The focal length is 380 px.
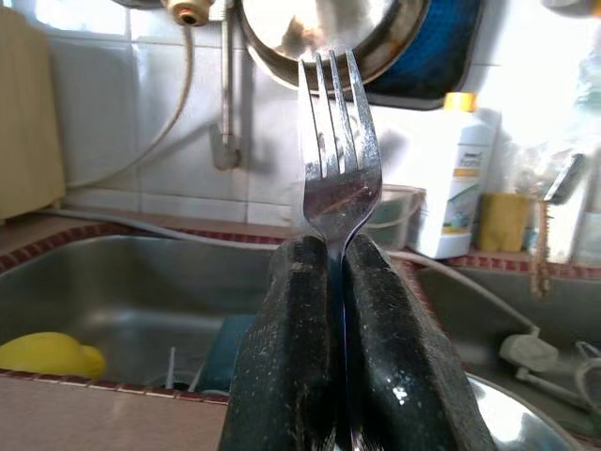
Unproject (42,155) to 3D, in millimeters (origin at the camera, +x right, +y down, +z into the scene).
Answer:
(-392, -107, 563)

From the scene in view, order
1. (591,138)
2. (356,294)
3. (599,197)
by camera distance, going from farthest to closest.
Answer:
(599,197) > (591,138) > (356,294)

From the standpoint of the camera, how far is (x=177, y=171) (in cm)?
63.1

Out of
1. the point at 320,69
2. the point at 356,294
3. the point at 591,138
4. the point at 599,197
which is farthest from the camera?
the point at 599,197

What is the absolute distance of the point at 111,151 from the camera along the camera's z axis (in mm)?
627

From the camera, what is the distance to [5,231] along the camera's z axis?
513 millimetres

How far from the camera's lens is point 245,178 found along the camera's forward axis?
62.9cm

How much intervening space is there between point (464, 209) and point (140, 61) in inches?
21.31

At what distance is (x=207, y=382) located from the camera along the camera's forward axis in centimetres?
42.5

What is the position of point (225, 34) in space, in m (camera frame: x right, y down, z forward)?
(-0.112, -0.279, 0.543)

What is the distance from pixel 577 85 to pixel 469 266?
275mm

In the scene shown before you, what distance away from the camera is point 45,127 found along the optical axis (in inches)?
22.24

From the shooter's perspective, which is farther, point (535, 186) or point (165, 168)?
point (165, 168)

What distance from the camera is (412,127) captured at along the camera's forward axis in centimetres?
58.9

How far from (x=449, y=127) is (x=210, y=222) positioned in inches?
15.52

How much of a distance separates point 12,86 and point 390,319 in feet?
2.056

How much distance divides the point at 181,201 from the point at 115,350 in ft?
0.832

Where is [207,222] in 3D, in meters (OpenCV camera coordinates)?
(-0.160, -0.007, 0.630)

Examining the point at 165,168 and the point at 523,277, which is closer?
the point at 523,277

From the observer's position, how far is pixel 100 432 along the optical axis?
0.217 metres

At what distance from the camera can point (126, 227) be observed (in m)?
0.584

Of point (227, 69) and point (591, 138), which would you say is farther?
point (227, 69)

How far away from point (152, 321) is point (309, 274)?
1.910 ft
